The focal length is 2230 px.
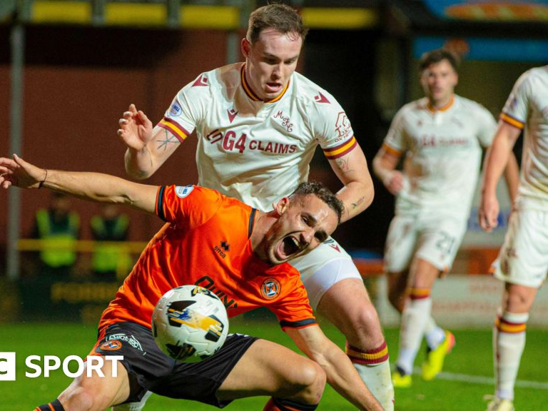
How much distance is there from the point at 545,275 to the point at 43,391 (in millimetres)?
3708

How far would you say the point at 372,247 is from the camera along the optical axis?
36631 mm

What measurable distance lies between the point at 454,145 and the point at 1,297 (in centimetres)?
1055

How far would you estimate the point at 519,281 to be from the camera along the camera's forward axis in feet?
44.5

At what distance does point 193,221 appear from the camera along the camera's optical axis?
10014 mm

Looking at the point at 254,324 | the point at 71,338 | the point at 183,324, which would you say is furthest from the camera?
the point at 254,324

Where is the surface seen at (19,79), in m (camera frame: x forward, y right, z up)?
(31.06, -3.54, 1.75)

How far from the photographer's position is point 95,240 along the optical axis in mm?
30522

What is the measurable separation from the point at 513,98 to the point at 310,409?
165 inches

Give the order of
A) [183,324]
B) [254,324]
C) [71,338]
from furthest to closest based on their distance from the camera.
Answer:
[254,324]
[71,338]
[183,324]

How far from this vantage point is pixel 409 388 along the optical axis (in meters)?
16.2

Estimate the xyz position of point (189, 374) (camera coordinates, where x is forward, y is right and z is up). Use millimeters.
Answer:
(9881, -375, -748)

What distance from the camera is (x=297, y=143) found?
11547 millimetres

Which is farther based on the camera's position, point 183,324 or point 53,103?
point 53,103

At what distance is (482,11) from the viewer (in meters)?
32.7

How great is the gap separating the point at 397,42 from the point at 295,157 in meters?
22.5

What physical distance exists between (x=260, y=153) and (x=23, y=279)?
16268 mm

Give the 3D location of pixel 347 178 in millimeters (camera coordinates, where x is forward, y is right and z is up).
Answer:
(11689, 387, 144)

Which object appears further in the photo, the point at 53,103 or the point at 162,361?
the point at 53,103

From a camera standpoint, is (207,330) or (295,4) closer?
(207,330)

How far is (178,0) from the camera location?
3121 cm

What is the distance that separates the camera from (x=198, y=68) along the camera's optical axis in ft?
121

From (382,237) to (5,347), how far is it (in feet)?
50.1
